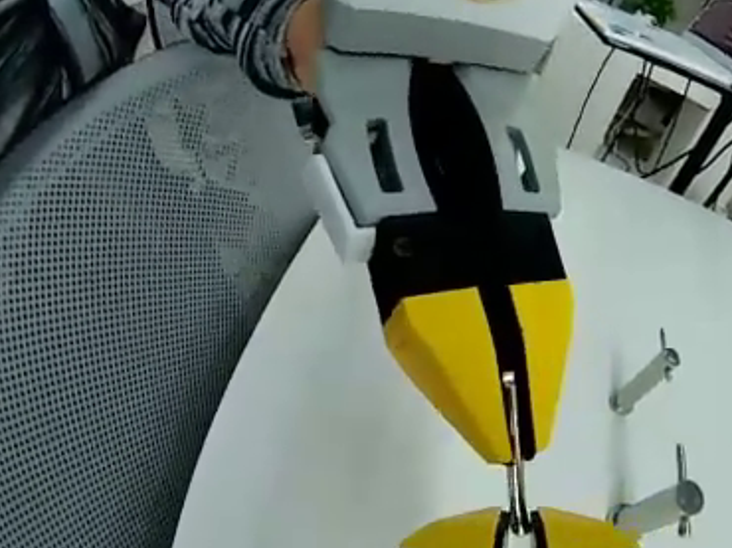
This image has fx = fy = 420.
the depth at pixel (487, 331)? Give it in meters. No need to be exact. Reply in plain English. The estimated depth of pixel (487, 331) from the camera is 0.10 meters.
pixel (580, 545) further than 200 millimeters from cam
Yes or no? no
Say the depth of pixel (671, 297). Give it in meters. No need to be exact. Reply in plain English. Pixel (671, 297) lies at roughly 0.31 meters from the camera.
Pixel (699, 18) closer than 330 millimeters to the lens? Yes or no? no
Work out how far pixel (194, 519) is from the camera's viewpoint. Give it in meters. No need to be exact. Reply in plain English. From where the picture was taken, pixel (194, 519) is about 0.19 meters away.
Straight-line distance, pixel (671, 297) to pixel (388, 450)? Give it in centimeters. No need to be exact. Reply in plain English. Taking depth into account, pixel (671, 297) and pixel (388, 450) are 29 centimeters apart.
